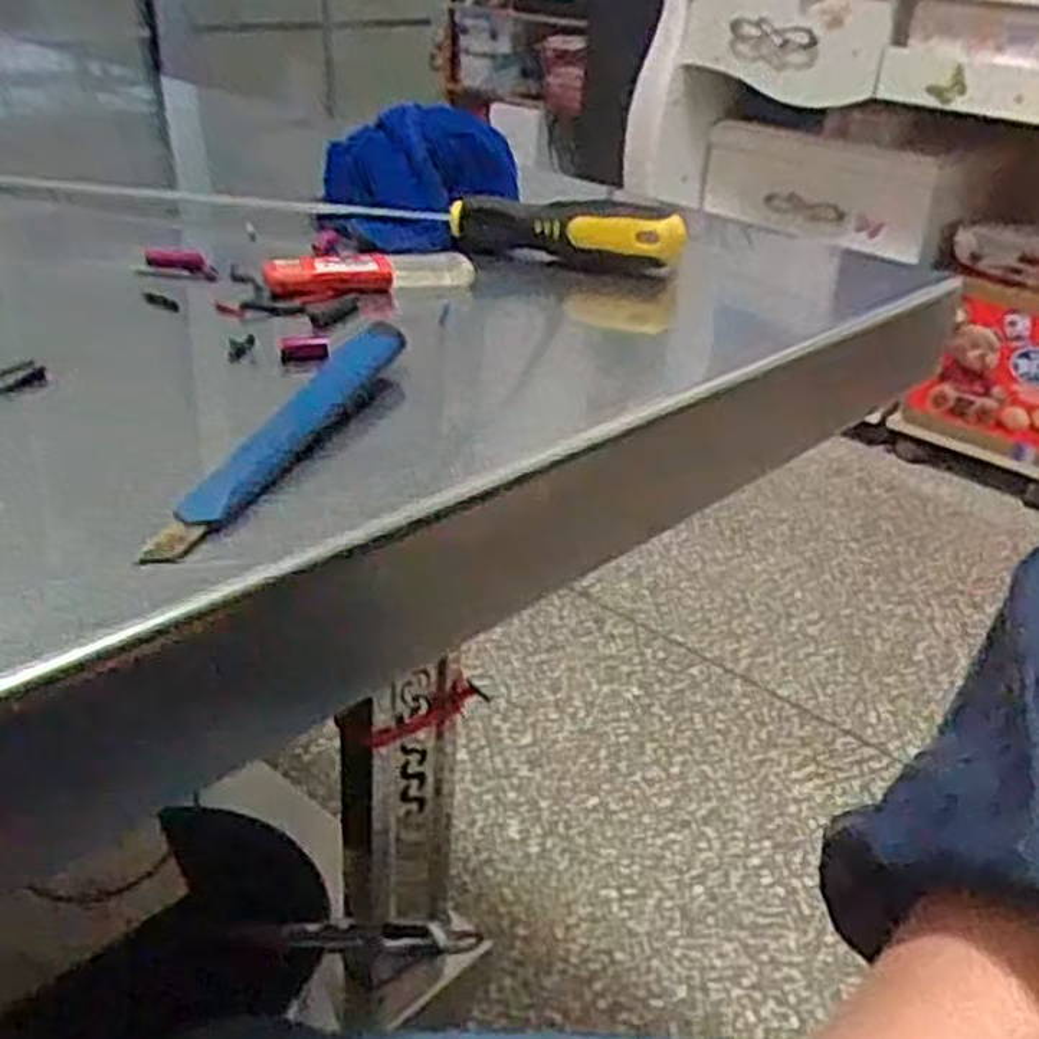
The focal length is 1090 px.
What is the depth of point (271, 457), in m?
0.309
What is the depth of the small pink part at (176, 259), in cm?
45.5
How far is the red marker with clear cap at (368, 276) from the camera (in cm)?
44.7
